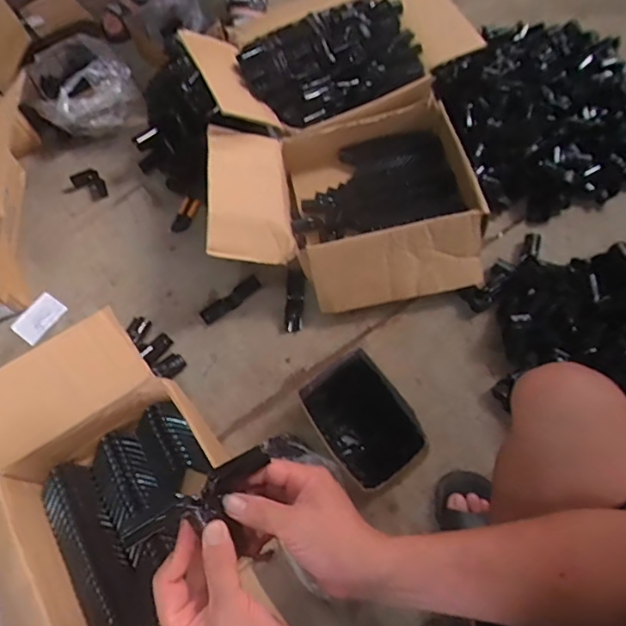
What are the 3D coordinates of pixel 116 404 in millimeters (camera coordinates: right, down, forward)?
(-318, 148, 855)

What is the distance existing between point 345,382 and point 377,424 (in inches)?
3.44

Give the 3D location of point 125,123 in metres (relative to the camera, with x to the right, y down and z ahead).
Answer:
(-0.426, -0.432, 1.204)

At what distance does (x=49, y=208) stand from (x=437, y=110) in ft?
2.751

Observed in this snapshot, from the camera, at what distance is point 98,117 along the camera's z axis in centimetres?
119.5

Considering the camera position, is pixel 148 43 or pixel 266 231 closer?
pixel 266 231

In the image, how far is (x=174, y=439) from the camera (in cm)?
87.9

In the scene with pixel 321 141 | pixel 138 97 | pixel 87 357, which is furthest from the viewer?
pixel 138 97

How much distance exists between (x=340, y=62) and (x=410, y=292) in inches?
19.30

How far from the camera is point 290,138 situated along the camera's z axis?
1.020 meters

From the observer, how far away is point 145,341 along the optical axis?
0.977 m

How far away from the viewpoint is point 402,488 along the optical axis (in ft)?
2.841

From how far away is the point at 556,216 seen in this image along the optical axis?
3.515ft

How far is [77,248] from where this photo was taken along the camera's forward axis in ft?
3.588

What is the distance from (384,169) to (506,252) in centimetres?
28.4

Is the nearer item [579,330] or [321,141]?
[579,330]

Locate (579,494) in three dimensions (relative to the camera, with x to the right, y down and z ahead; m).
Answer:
(0.241, 0.164, 0.478)

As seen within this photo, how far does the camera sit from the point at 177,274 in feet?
3.395

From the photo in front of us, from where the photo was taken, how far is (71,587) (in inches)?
31.12

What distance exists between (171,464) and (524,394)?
59.4 centimetres

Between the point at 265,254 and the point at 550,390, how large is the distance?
1.793 feet

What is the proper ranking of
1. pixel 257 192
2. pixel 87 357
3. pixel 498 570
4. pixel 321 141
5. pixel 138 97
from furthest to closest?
1. pixel 138 97
2. pixel 321 141
3. pixel 257 192
4. pixel 87 357
5. pixel 498 570

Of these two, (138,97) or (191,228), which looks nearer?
(191,228)
